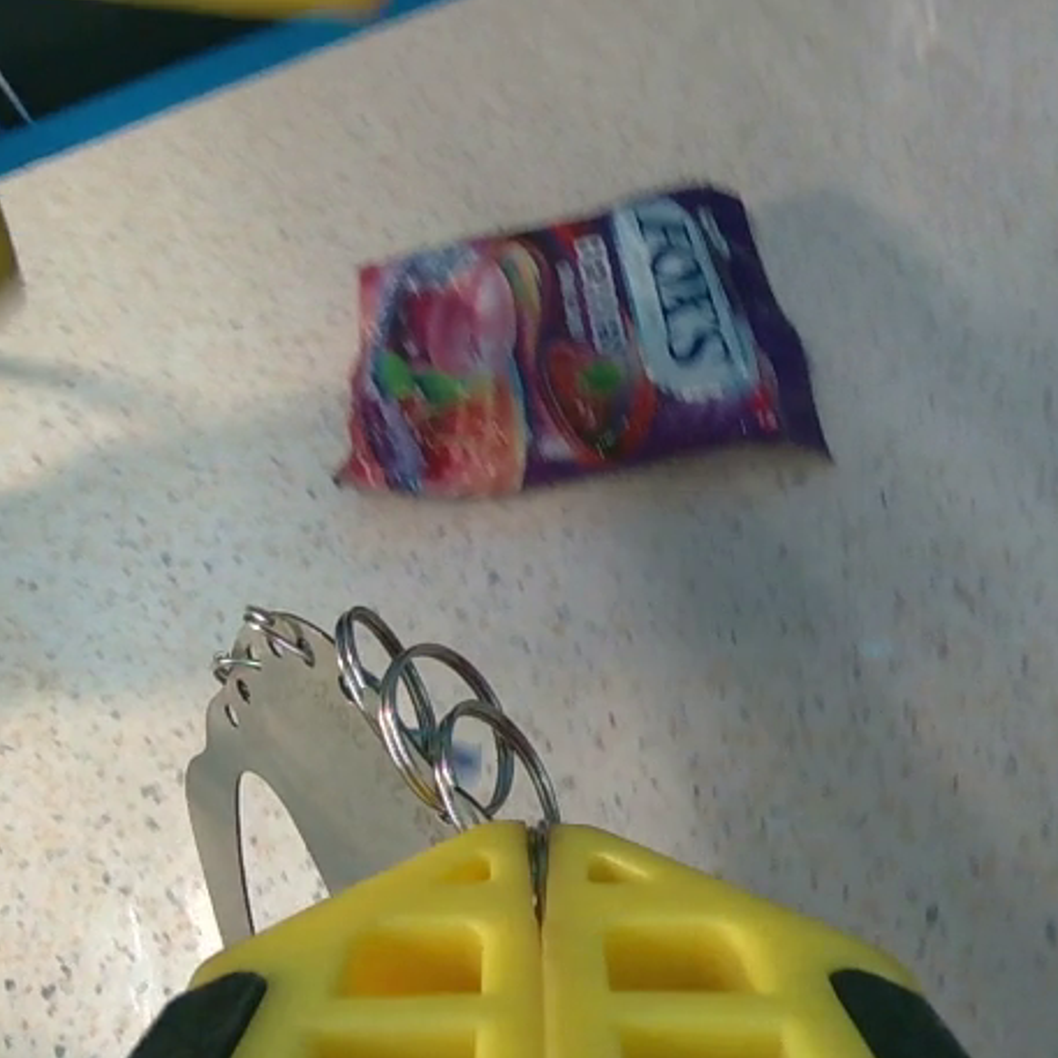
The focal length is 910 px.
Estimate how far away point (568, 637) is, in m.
0.28
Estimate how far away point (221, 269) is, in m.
0.42
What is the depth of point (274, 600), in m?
0.31
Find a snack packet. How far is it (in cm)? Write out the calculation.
Location: (623, 336)
Opposite edges: (355, 372), (784, 316)
Apparent size = √((784 - 355)² + (372 - 316)²) = 433 px
Physical size ≈ 15.6 cm
Distance = focal length × physical size / apparent size = 910 × 15.6 / 433 = 32.8 cm
